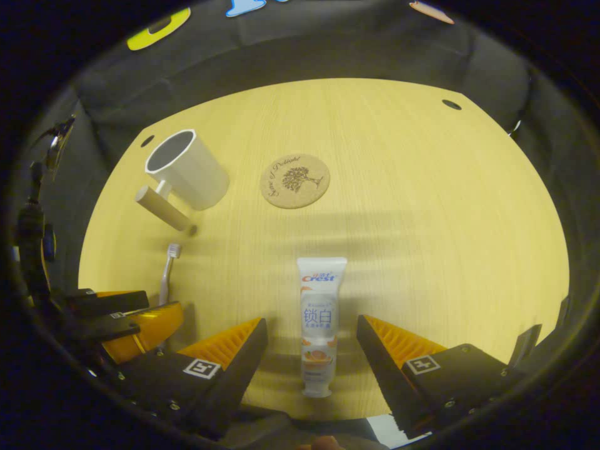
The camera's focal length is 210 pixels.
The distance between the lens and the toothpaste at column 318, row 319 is 15 centimetres.
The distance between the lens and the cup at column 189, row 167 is 19 centimetres.
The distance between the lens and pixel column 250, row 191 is 26 centimetres.
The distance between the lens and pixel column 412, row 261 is 19 centimetres.
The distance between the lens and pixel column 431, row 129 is 27 centimetres.
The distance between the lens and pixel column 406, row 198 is 22 centimetres.
